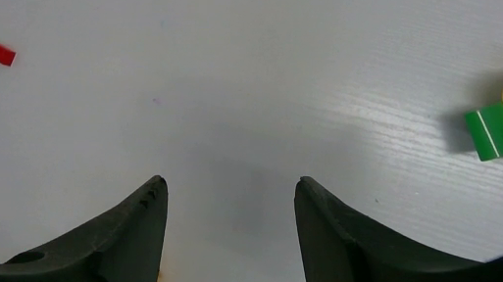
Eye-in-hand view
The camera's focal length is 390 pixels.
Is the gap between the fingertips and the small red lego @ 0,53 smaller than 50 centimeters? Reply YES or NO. YES
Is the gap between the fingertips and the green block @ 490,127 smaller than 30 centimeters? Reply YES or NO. YES
